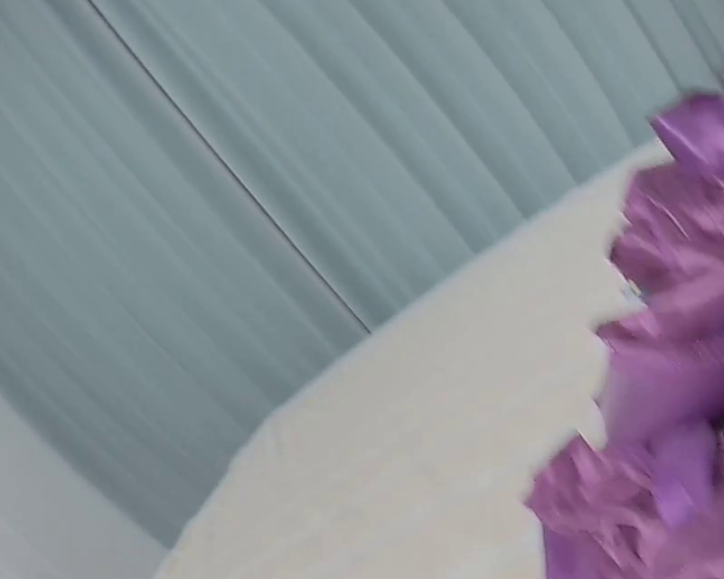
Between pixel (384, 492) and pixel (348, 110), the one lying at greater depth is pixel (348, 110).
Between pixel (531, 389) and pixel (230, 248), the one lying at greater depth is pixel (230, 248).
The distance between the camera and pixel (365, 124) comes out to 5 feet.
In this image, the depth of pixel (285, 163) is roughly 5 feet.
